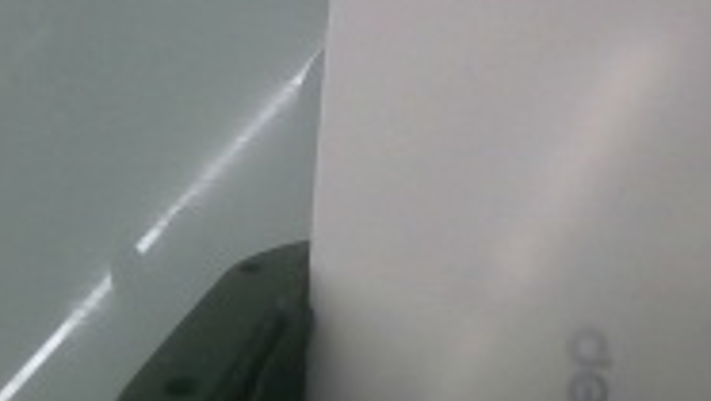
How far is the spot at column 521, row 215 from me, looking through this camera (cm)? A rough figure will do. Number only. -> 9
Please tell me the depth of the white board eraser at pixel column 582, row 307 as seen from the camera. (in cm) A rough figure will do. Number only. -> 8
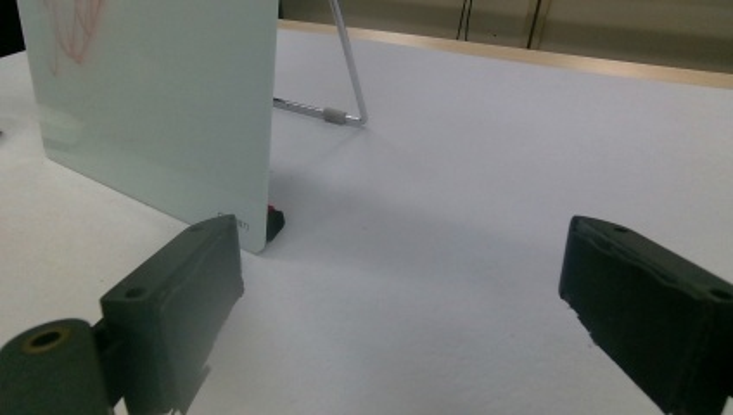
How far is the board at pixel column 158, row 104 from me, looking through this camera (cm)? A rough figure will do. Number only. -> 20
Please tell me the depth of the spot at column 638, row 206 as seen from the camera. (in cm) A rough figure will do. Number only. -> 22
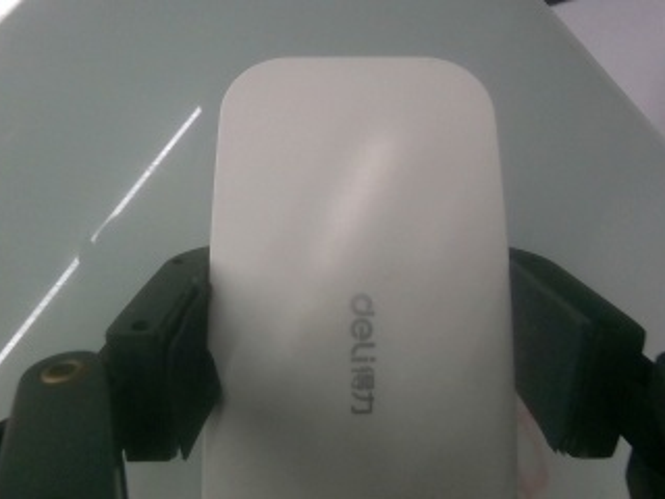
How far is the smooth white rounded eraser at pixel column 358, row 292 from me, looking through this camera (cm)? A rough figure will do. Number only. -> 8
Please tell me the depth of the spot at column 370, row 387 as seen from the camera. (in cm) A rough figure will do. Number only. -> 8
